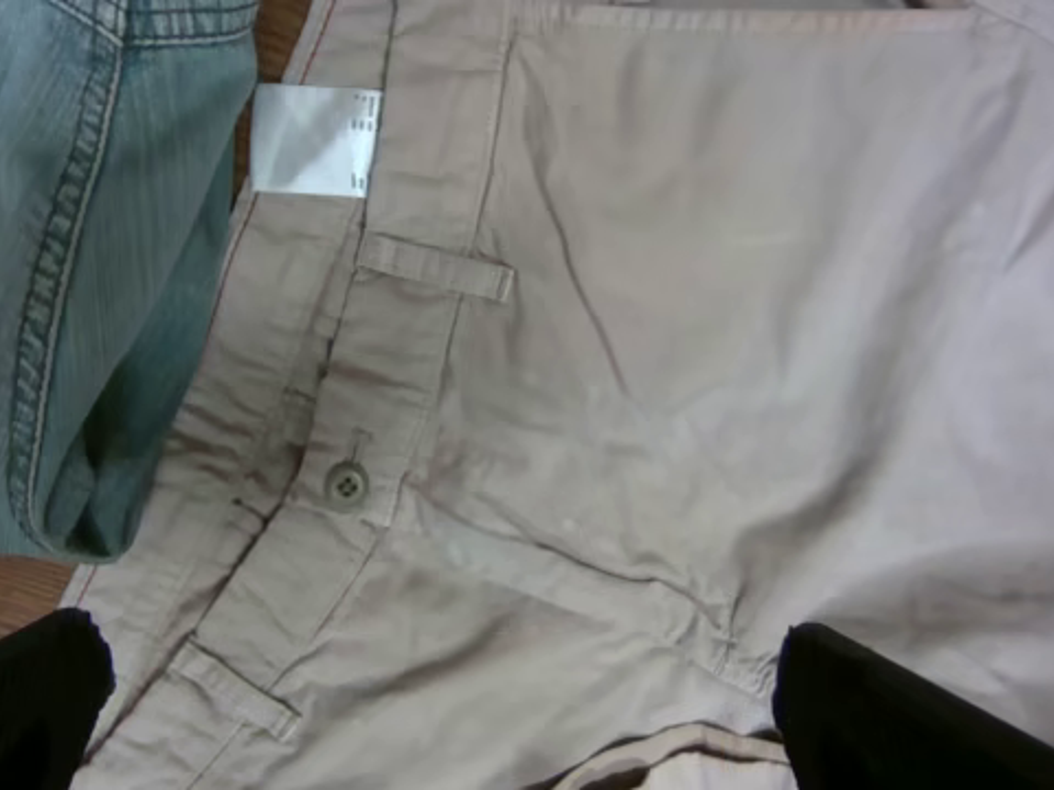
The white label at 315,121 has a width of 4 cm.
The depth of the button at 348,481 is 28 cm.
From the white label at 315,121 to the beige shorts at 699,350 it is 17 cm.
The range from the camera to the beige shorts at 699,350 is 28 cm.
